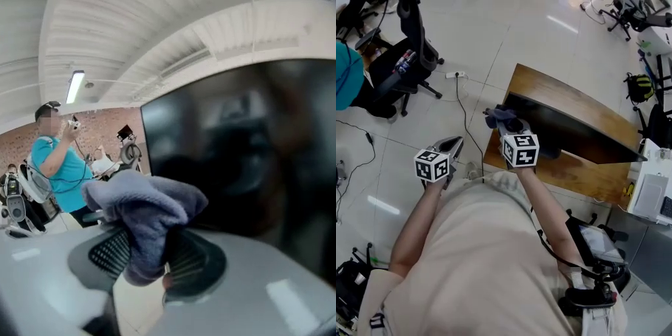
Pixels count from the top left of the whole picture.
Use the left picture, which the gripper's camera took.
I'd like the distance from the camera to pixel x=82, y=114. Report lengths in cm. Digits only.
248.5
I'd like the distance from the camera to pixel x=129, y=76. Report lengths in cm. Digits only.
230.0
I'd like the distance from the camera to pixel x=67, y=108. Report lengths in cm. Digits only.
209.1
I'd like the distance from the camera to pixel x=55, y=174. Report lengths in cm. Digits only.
57.9
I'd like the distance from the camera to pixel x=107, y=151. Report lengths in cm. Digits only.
312.3
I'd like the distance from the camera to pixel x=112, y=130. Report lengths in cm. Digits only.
324.2
